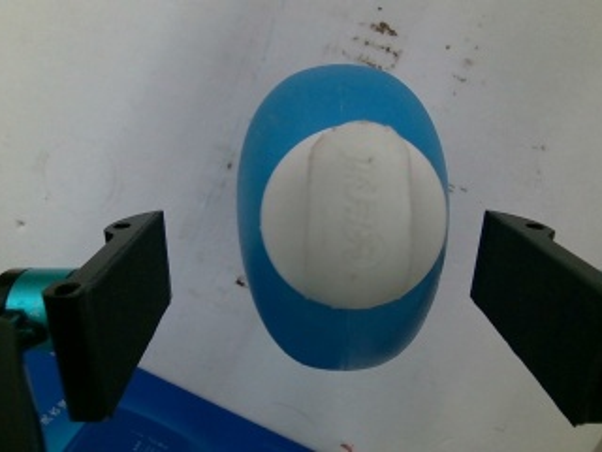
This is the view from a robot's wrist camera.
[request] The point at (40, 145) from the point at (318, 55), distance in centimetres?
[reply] 19.1 centimeters
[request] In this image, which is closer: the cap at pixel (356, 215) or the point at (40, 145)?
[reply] the cap at pixel (356, 215)
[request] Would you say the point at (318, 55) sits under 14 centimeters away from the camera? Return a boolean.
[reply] false
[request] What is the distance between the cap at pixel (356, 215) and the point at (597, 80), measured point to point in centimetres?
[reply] 26.5 centimeters
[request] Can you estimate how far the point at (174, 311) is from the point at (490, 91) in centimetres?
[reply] 24.5 centimeters
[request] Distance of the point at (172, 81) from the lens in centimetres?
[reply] 25.5 centimeters
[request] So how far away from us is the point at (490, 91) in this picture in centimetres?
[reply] 25.1 centimeters
